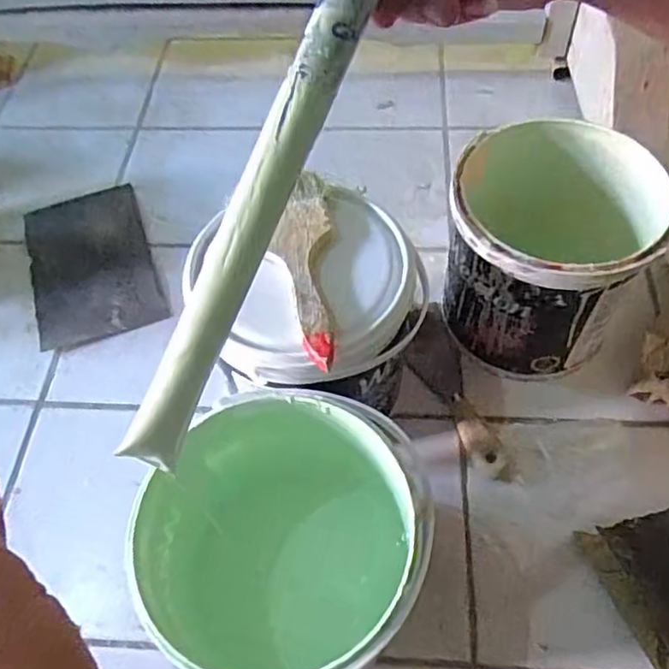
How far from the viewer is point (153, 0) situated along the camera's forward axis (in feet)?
2.726

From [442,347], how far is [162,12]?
61.3 centimetres

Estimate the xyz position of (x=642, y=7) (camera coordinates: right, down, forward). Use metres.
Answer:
(0.129, -0.136, 0.253)

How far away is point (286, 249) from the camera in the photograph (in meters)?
0.464

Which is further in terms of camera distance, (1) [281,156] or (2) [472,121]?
(2) [472,121]

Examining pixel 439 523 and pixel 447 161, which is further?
pixel 447 161

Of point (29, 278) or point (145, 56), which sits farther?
point (145, 56)

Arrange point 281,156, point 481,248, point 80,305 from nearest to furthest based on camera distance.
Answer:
point 281,156 → point 481,248 → point 80,305

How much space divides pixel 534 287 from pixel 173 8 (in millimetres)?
655

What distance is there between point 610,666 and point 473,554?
0.131 metres

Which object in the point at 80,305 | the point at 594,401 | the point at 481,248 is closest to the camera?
the point at 481,248

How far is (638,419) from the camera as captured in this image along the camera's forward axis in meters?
0.594

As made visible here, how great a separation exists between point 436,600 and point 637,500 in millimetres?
205

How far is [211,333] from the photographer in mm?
247

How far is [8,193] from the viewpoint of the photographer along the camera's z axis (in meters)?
0.801

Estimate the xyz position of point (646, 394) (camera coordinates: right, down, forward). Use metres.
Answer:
(0.302, 0.058, 0.586)

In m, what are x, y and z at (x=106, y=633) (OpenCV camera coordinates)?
(-0.191, 0.251, 0.510)

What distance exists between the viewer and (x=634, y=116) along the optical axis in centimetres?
79.6

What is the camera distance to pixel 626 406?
0.598m

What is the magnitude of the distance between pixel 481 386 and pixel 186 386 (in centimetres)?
42.9

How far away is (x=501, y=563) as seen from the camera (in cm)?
53.2

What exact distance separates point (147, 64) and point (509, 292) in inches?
26.39

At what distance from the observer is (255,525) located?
1.586 feet
